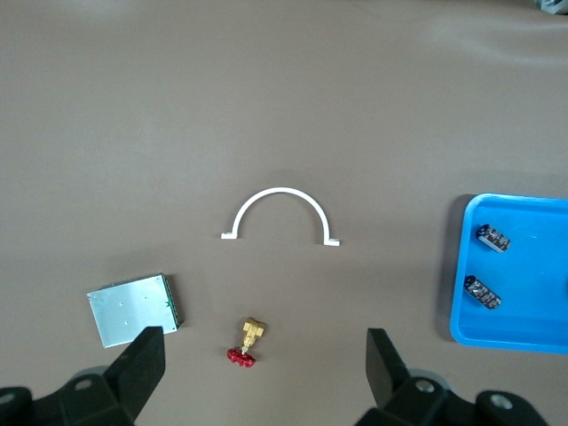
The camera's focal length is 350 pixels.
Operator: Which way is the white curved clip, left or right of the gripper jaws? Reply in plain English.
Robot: The white curved clip? left.
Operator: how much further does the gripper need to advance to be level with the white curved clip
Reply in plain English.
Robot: Around 16.1 inches to go.
